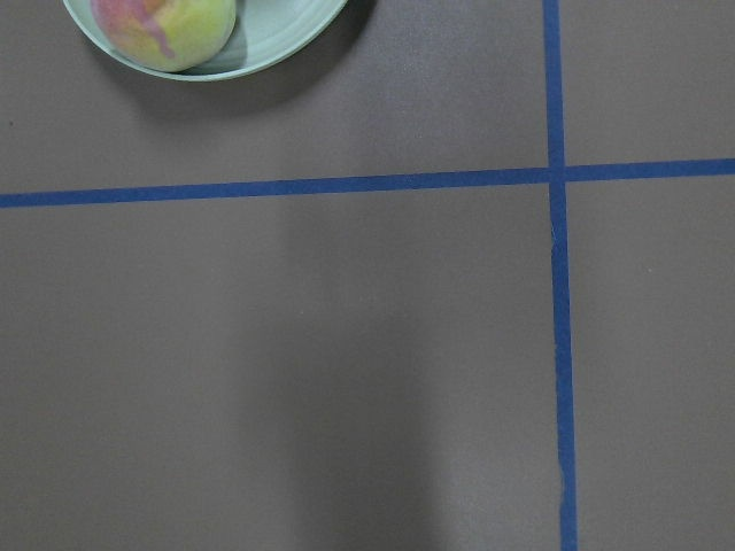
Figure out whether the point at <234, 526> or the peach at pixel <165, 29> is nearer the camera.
The peach at pixel <165, 29>
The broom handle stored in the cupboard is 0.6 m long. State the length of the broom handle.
0.6 m
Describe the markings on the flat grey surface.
Crossing blue lines, like tape
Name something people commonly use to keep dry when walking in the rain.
An umbrella
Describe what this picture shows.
A grey surface marked with crossing blue lines, with part of a pale green dish holding a yellowish-pink, peach-like fruit at the top left.
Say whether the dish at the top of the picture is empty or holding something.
It is holding a round fruit-like object.
